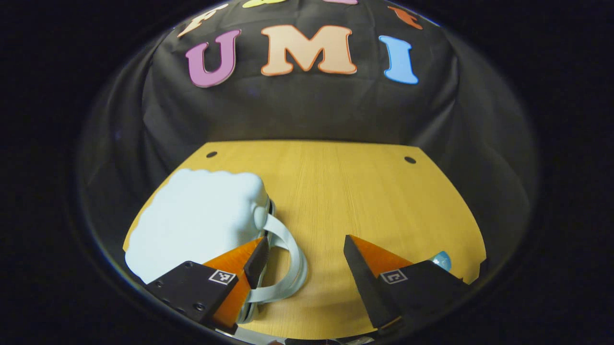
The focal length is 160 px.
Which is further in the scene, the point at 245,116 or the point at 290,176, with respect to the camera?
the point at 245,116

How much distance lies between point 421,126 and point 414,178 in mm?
337

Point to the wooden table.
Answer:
(345,191)

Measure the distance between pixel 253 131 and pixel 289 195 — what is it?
1.311ft

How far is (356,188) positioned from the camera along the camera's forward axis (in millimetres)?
399

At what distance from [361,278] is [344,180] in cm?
35.9

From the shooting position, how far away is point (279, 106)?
20.70 inches

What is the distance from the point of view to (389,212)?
1.060ft

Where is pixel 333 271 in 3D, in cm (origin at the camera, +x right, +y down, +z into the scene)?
(4.9, 19.5, 22.1)

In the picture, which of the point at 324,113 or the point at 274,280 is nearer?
the point at 274,280

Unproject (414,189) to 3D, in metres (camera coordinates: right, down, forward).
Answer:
(0.328, 0.047, 0.380)

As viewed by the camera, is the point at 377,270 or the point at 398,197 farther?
the point at 398,197

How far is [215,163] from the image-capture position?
518 mm

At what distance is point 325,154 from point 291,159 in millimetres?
123

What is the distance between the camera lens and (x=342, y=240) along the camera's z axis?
27.6cm

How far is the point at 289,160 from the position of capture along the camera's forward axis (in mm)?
516

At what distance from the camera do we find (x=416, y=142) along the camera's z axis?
586mm

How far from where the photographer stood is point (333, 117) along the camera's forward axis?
55.7cm
